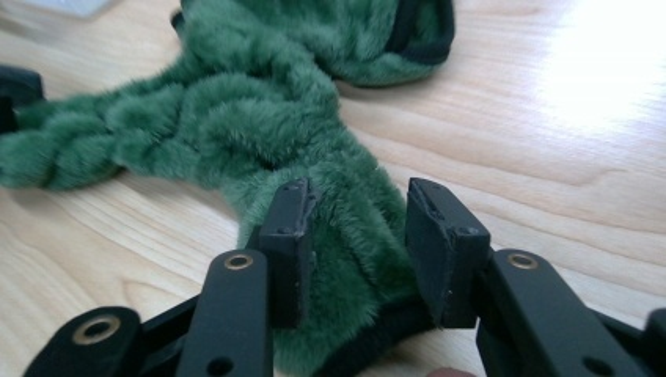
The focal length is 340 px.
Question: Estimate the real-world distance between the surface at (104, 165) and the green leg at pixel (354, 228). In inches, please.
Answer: About 5.6 inches.

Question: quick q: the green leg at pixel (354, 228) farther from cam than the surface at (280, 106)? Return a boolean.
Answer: False

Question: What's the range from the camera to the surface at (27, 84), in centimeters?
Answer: About 19.0 centimeters.

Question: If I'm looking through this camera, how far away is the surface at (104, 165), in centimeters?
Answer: About 17.1 centimeters.

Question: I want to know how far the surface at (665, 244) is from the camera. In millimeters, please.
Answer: About 111 millimeters.

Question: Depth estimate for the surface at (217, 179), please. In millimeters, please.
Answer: About 149 millimeters.

